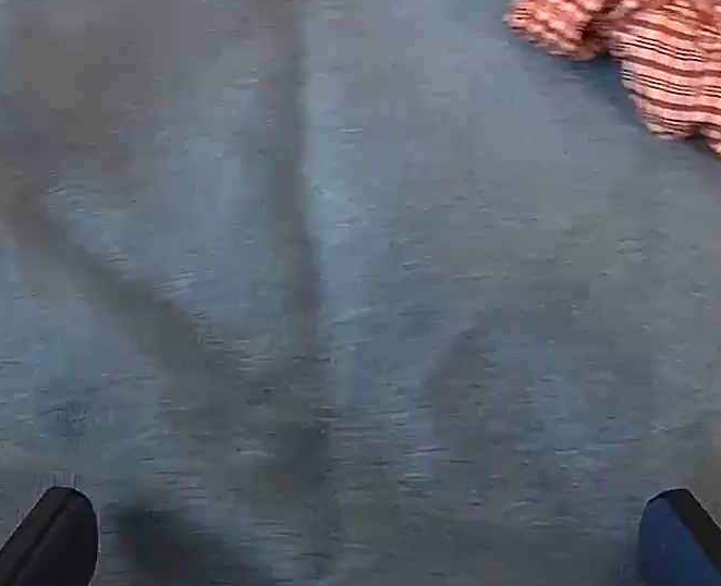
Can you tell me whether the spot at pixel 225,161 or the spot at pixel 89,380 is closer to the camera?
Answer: the spot at pixel 89,380
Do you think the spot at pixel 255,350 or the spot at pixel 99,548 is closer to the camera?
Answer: the spot at pixel 99,548
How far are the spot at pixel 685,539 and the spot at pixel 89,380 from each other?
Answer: 124 mm
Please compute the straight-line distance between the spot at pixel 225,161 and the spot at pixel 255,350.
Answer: 62 mm
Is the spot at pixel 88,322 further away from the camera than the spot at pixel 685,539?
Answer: yes
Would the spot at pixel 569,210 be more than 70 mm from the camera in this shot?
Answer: yes
